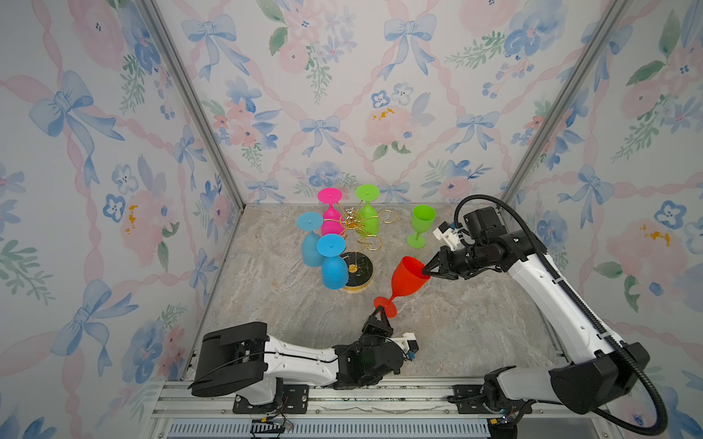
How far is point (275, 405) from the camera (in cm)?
64.1
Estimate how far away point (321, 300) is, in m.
0.95
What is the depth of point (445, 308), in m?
0.93
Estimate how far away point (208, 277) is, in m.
1.01
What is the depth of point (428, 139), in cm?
102.4
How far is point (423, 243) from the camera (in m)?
1.11
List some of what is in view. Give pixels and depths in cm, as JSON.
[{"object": "teal blue wine glass", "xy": [311, 222], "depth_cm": 77.3}, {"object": "pink wine glass", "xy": [333, 222], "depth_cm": 77.5}]
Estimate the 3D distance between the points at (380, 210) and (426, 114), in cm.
43.9
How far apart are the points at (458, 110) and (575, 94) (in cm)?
34.2
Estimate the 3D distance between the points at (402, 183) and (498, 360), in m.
0.74
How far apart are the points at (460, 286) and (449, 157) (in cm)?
50.1
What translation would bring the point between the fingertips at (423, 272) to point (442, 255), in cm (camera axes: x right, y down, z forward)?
3.2, -5.0, -5.7
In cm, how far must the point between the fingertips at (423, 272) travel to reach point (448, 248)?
10.7
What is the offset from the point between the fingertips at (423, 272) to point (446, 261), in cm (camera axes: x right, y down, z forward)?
2.9, -3.8, -9.6
